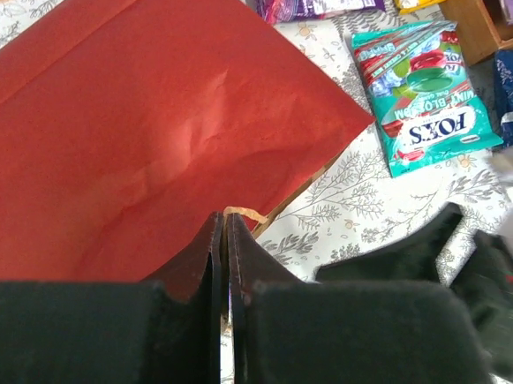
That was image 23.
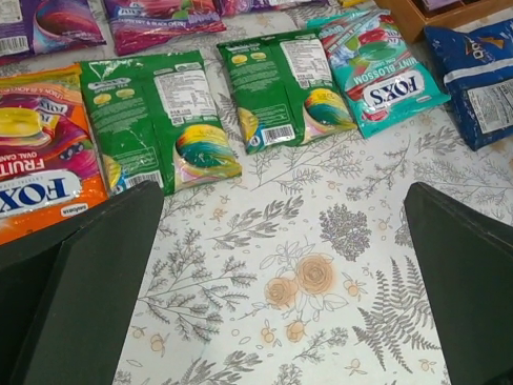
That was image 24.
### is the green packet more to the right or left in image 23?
Right.

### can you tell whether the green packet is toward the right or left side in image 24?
Left.

